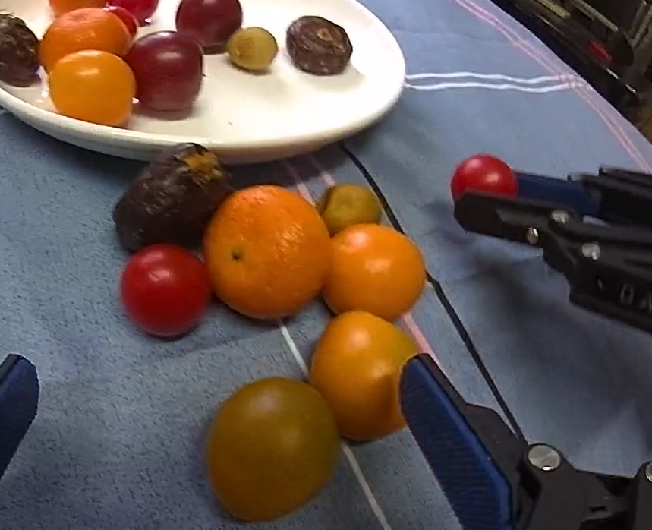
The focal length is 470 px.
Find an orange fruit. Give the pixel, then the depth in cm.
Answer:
(357, 371), 13.5 cm

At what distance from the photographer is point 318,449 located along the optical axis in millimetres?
117

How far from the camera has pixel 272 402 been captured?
119 millimetres

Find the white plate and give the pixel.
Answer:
(346,113)

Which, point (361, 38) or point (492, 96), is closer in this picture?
point (361, 38)

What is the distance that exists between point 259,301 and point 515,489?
10.0 cm

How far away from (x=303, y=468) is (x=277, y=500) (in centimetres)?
1.1

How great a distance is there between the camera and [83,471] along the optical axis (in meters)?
0.115

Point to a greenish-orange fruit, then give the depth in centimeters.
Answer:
(272,447), 11.2 centimeters

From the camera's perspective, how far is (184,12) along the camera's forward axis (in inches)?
8.94

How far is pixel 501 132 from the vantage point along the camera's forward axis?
29.9cm

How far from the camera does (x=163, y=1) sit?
0.275 metres

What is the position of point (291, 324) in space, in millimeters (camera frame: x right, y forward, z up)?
(-12, 169, -22)

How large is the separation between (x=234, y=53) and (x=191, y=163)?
12.3 cm

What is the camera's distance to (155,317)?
0.448ft

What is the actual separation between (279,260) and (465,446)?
8.4cm

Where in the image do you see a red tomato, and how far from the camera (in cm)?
(165, 290), 13.6 cm

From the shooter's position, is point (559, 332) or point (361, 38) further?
point (361, 38)

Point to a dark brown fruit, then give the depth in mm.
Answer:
[171,197], 141 mm

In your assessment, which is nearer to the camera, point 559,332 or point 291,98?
point 559,332

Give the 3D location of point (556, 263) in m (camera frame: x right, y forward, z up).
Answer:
(0.085, 0.155, -0.001)

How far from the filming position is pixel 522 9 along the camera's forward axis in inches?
37.45
